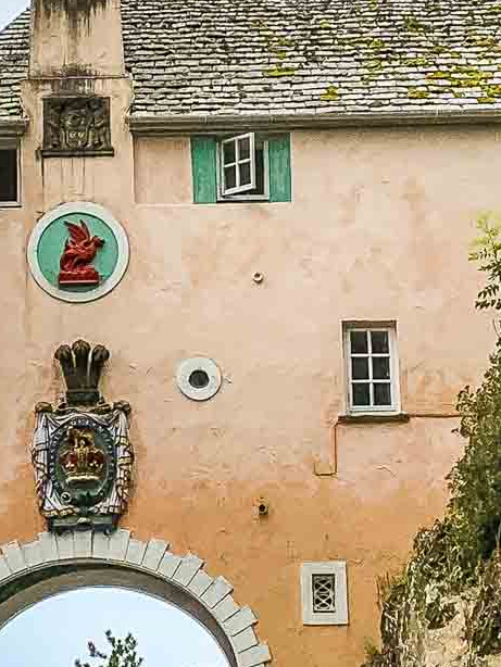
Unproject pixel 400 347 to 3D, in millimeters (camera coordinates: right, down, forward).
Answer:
(1914, 169, 22478)

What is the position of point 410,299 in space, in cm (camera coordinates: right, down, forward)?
(206, -45, 2264)

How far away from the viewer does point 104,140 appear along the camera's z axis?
22.8 meters

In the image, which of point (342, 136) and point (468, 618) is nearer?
point (468, 618)

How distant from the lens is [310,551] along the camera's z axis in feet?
72.0

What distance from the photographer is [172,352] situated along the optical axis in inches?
880

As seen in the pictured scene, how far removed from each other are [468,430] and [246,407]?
731 centimetres

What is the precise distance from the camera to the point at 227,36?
2492 centimetres

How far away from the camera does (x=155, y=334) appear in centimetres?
2240

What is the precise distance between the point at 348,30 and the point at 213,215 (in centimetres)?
417

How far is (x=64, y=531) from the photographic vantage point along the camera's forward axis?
21879 millimetres

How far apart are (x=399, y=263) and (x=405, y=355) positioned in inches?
48.4

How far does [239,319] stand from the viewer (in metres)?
22.5

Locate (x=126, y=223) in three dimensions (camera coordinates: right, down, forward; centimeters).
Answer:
(-161, -144, 2264)

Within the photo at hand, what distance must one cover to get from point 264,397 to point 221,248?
2.02 metres

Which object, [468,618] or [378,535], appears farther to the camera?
[378,535]

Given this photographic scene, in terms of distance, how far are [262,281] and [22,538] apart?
4.48m

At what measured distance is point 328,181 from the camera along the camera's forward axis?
22869mm

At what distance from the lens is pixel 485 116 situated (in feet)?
74.9

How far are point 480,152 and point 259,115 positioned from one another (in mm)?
2943

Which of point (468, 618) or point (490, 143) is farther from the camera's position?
point (490, 143)
